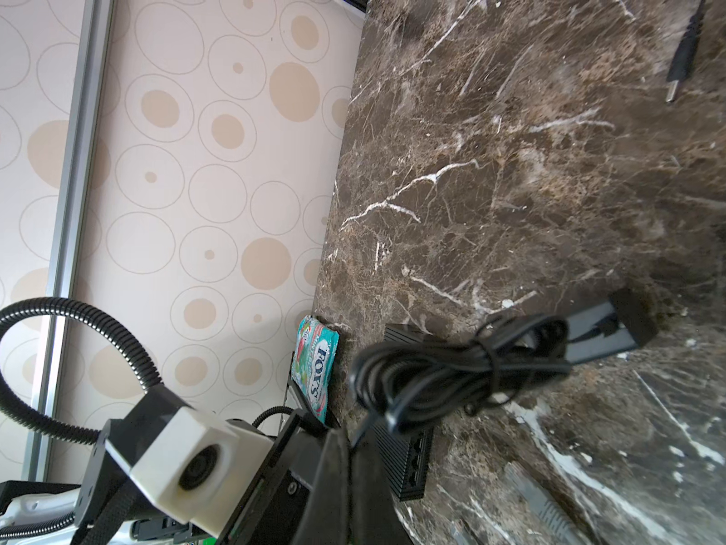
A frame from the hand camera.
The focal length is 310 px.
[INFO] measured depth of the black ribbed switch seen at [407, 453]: 11.0 in
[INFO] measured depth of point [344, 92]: 26.2 in
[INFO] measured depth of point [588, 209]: 7.8 in
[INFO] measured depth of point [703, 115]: 6.3 in
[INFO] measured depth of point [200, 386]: 24.2 in
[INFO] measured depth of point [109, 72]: 19.1 in
